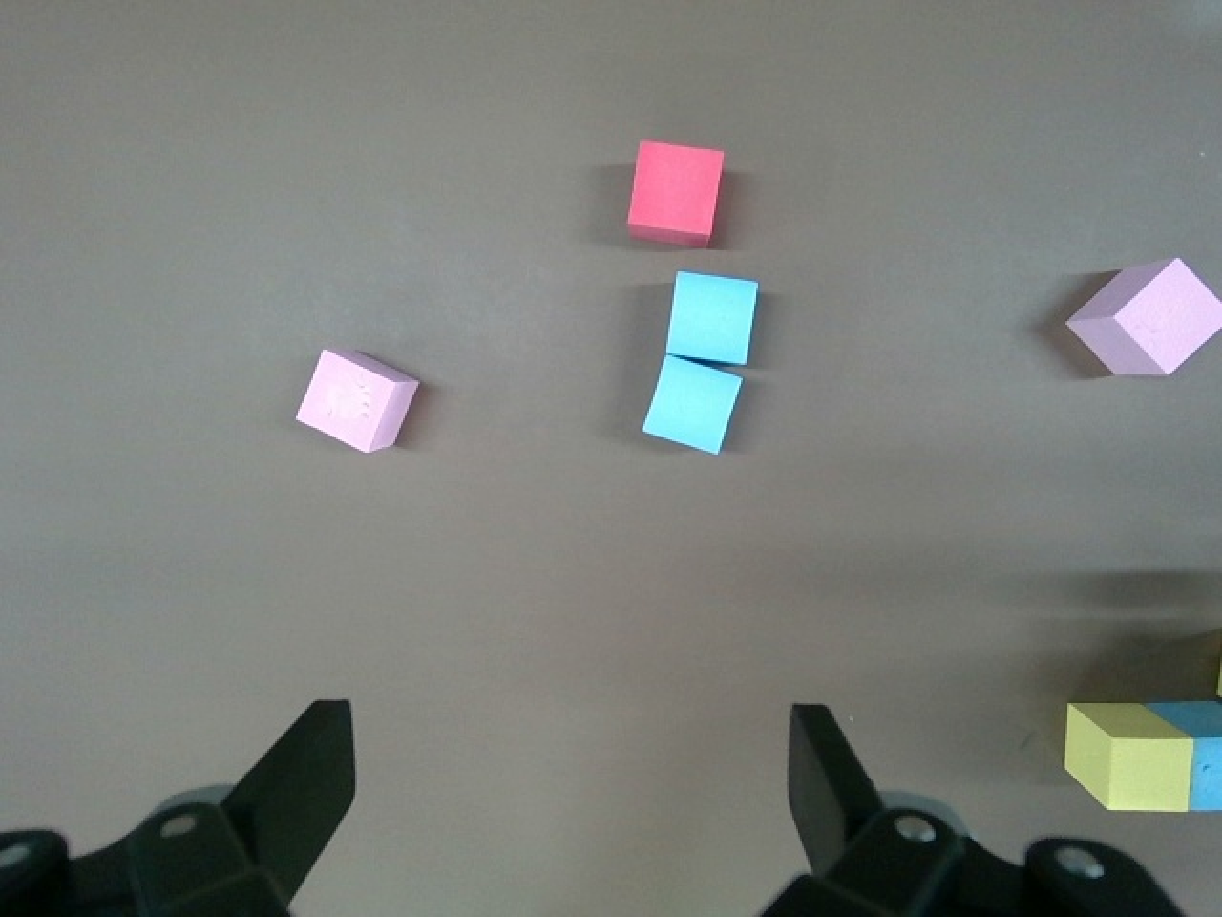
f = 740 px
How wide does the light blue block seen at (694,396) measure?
~5.8 cm.
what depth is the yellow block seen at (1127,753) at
~56.9 cm.
